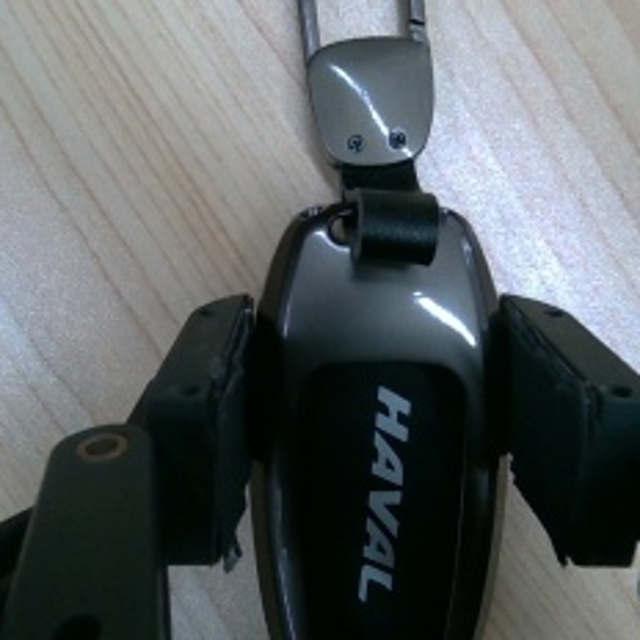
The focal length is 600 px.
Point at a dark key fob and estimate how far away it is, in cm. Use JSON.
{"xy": [376, 500], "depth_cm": 7.9}
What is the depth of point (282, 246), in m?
0.082
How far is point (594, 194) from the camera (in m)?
0.107
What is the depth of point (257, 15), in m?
0.106
